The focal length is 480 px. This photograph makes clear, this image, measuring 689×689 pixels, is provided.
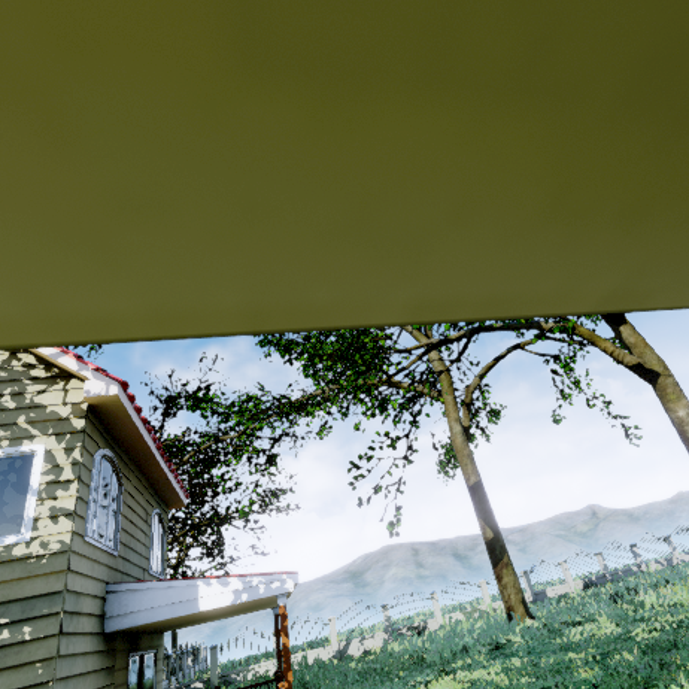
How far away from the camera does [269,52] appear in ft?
1.67

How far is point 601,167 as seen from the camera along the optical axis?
72cm

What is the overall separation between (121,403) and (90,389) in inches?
21.4

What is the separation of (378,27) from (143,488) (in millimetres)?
13155

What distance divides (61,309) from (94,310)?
0.05m

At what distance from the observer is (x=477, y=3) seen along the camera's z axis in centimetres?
48

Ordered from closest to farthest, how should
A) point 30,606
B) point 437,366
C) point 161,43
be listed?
point 161,43
point 30,606
point 437,366

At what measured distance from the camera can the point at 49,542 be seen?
24.3ft

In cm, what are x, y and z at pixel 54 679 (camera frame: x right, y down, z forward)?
(-358, 418, 671)

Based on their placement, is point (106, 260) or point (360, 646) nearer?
point (106, 260)

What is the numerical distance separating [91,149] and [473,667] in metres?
18.5

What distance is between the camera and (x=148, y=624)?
29.7ft

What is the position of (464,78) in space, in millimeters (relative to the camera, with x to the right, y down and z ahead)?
(149, -329, 557)

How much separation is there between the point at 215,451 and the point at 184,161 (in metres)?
34.4

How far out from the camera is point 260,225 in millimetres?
740

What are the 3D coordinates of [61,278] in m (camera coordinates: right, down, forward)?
(-0.43, -0.11, 0.79)

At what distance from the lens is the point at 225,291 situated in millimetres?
875

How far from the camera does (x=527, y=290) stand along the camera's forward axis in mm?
1020

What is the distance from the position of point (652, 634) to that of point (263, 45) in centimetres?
1730

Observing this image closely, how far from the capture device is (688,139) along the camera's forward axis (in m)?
0.68

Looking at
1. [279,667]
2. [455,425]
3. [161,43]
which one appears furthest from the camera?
[455,425]

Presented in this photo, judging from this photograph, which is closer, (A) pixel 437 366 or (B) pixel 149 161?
(B) pixel 149 161
